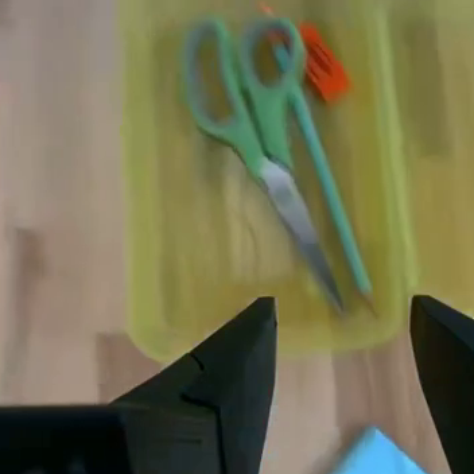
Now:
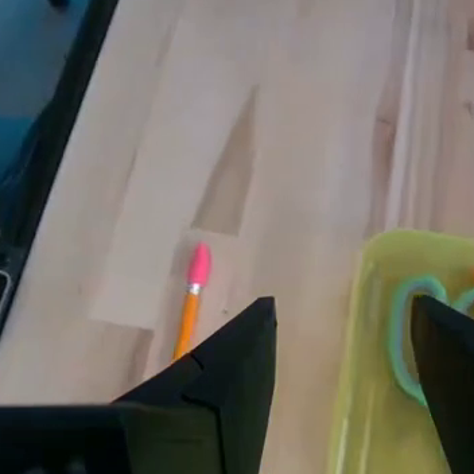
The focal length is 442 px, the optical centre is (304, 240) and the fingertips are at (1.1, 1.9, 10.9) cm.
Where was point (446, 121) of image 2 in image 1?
out of view
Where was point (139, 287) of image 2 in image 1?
out of view
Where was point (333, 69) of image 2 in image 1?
out of view
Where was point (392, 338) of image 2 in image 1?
[185, 89]
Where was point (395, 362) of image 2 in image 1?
[192, 110]
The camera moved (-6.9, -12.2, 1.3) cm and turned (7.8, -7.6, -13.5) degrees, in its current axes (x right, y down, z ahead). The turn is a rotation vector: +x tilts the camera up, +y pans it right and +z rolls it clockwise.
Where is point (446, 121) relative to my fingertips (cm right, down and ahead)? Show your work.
Same point in image 1: out of view, so can't triangulate
Depth: about 31.2 cm
Right of the camera = (x - centre x) * depth / focal length = (446 - 304) * 31.2 / 442 = 10.0 cm
Down from the camera = (y - centre y) * depth / focal length = (121 - 240) * 31.2 / 442 = -8.4 cm
Offset = (right, down, depth) - fingertips = (10.0, -8.4, 31.2) - (1.1, 1.9, 10.9) = (8.9, -10.3, 20.3) cm
Would closing now pinch that exact spot? no
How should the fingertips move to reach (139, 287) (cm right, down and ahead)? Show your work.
Same point in image 1: out of view, so can't triangulate
Depth: about 28.0 cm
Right of the camera = (x - centre x) * depth / focal length = (139 - 304) * 28.0 / 442 = -10.5 cm
Down from the camera = (y - centre y) * depth / focal length = (287 - 240) * 28.0 / 442 = 3.0 cm
Offset = (right, down, depth) - fingertips = (-10.5, 3.0, 28.0) - (1.1, 1.9, 10.9) = (-11.6, 1.1, 17.1) cm
Would closing now pinch that exact spot? no
